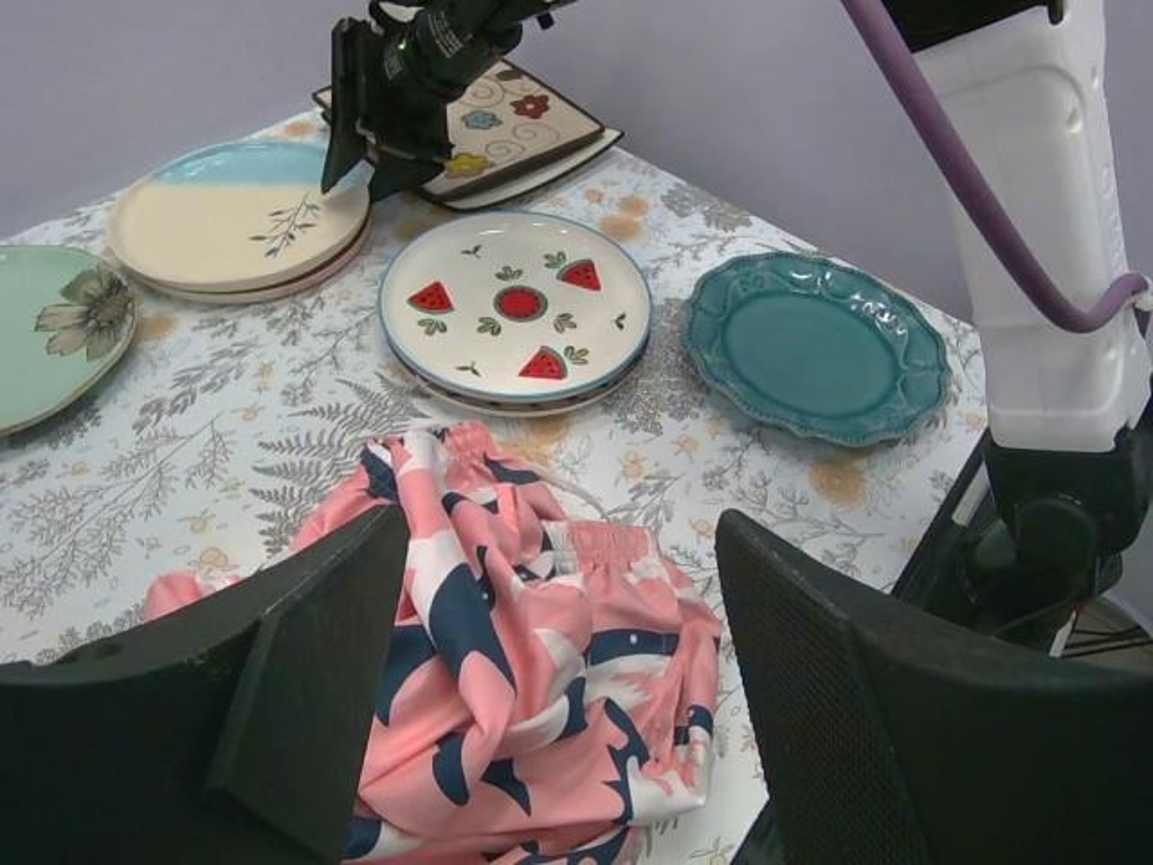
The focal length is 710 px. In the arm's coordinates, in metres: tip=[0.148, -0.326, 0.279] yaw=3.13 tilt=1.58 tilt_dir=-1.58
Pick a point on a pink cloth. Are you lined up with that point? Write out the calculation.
Pink cloth: pixel (523, 685)
Where the gripper would land if lowered vertically: (510, 781)
Offset right in the image ≈ 0.003 m
Offset up in the image ≈ 0.031 m
Image right, in the arm's axes = (cos(yaw), sin(yaw)) = (cos(3.13), sin(3.13)) = (-1.000, 0.012)
Image up, in the arm's axes = (-sin(yaw), cos(yaw)) = (-0.012, -1.000)
Move = offset right × image right + offset up × image up = 0.003 × (-1.000, 0.012) + 0.031 × (-0.012, -1.000) = (-0.003, -0.031) m
Goal = tip + move = (0.148, -0.326) + (-0.003, -0.031) = (0.145, -0.357) m
Length of the move = √((-0.003)² + (-0.031)²) = 0.031 m
Lined up (within 0.02 m)? 0.031 ≥ 0.02, so no
